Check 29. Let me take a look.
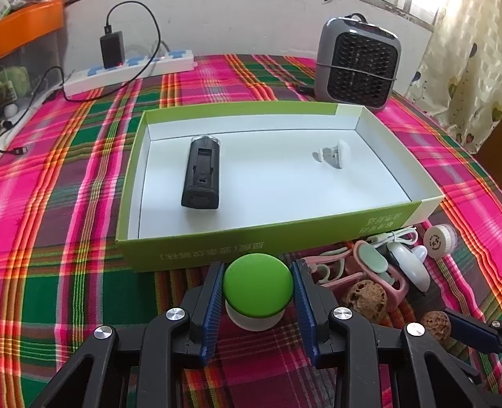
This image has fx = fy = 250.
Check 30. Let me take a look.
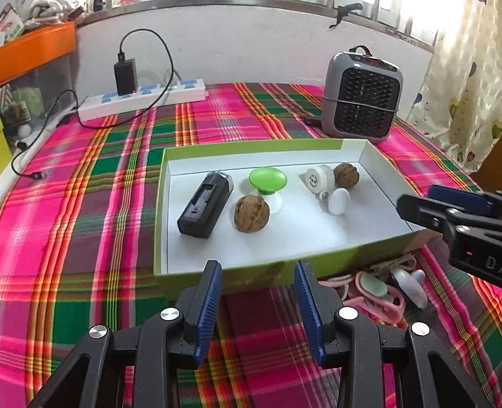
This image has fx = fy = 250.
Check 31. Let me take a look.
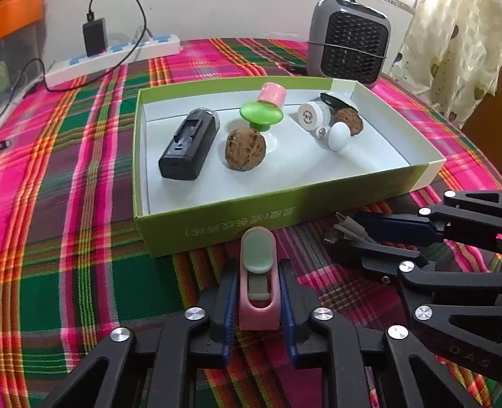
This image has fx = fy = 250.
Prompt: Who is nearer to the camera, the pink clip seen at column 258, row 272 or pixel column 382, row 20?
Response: The pink clip seen at column 258, row 272

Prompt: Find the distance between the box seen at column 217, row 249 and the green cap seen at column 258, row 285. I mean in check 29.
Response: Approx. 3.6 centimeters

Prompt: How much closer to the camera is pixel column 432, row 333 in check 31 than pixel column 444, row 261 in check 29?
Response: 9.5 centimeters

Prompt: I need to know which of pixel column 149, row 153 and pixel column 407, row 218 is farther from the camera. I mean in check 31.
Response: Pixel column 149, row 153

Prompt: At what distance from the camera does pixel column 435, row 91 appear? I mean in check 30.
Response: Approx. 57.7 centimeters

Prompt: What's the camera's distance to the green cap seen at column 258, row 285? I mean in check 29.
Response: Approx. 10.6 centimeters

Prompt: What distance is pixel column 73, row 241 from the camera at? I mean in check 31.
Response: Approx. 12.6 centimeters

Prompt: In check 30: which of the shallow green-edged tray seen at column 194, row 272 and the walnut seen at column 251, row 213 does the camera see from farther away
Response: The walnut

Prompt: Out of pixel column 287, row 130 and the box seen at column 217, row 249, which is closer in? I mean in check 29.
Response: The box seen at column 217, row 249

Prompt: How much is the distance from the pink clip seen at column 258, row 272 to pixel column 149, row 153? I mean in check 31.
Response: Approx. 13.0 centimeters

